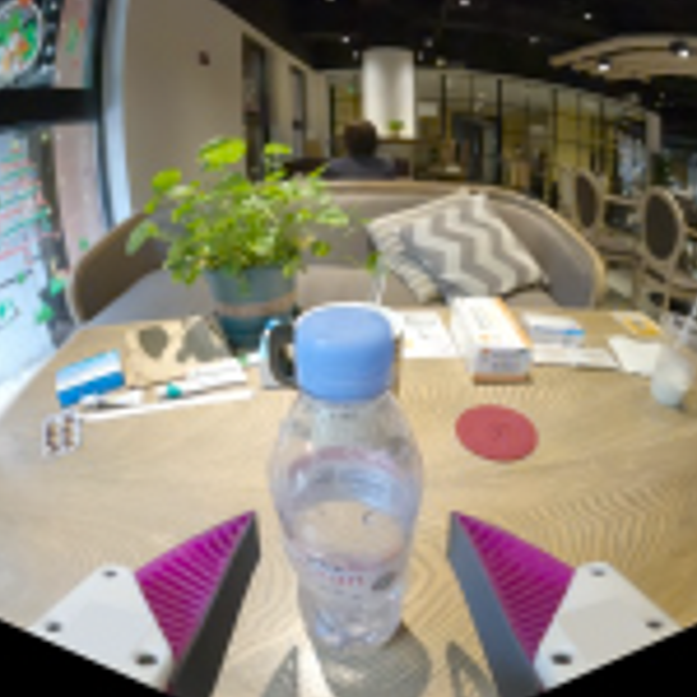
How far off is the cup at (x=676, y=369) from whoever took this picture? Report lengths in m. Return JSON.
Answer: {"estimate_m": 0.402}
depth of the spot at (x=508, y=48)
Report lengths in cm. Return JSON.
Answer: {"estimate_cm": 426.9}
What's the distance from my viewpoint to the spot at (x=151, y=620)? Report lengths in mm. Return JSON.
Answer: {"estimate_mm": 71}
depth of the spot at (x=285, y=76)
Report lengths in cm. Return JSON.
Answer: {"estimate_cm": 422.8}
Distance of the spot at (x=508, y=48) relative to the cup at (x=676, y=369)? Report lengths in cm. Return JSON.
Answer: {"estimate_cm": 614.0}
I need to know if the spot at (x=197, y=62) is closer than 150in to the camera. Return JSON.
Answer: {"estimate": true}
